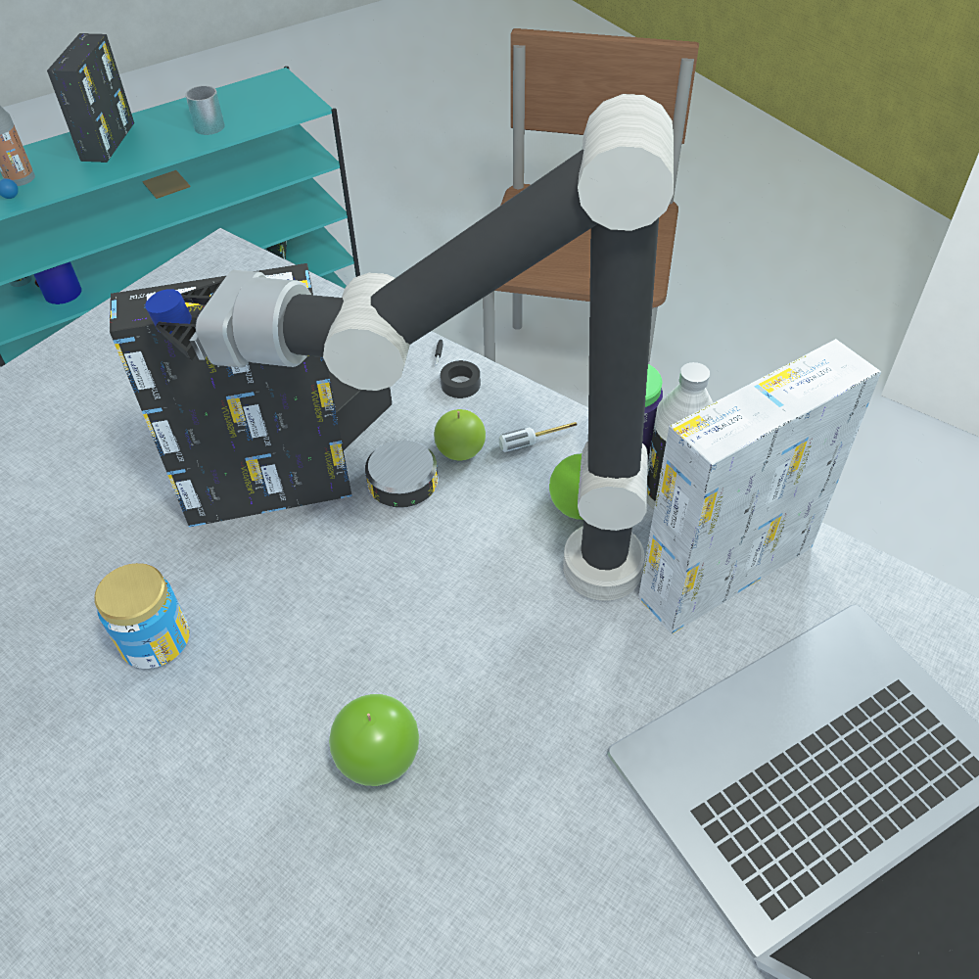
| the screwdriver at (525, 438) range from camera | 46 in |
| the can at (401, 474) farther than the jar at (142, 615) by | 8 in |
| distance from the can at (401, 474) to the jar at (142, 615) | 13 in |
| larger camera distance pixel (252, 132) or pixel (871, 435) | pixel (871, 435) |
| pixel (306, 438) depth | 42 in |
